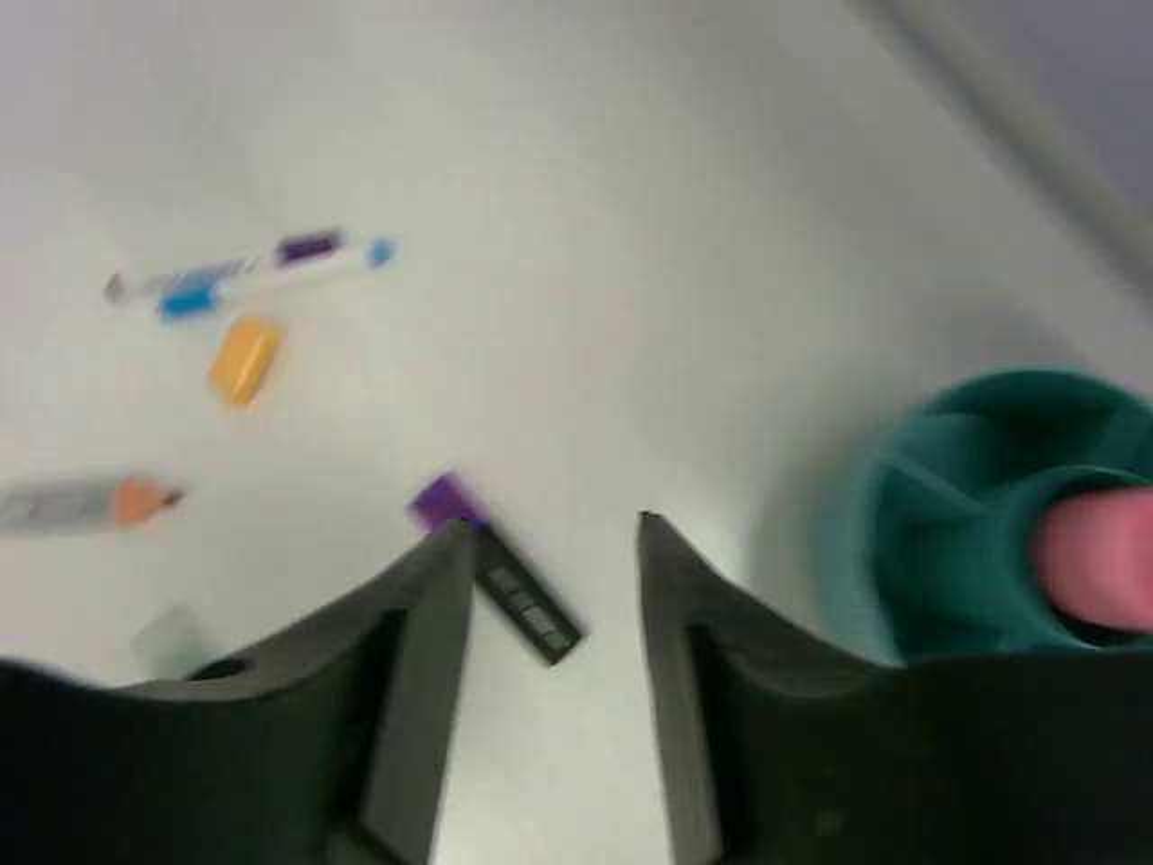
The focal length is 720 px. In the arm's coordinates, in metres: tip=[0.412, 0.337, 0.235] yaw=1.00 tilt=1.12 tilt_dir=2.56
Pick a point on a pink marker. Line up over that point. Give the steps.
Pink marker: pixel (1099, 541)
Going straight down, the gripper lands at: (567, 579)
Offset right in the image ≈ 0.162 m
Offset up in the image ≈ 0.002 m
Image right, in the arm's axes = (cos(yaw), sin(yaw)) = (cos(1.00), sin(1.00)) = (0.540, 0.841)
Image up, in the arm's axes = (-sin(yaw), cos(yaw)) = (-0.841, 0.540)
Move = offset right · image right + offset up · image up = 0.162 · (0.540, 0.841) + 0.002 · (-0.841, 0.540) = (0.086, 0.137) m
Target = tip + move = (0.412, 0.337) + (0.086, 0.137) = (0.498, 0.474) m
Distance to move = √(0.086² + 0.137²) = 0.162 m
Lined up already (within 0.02 m)? 0.162 ≥ 0.02, so no
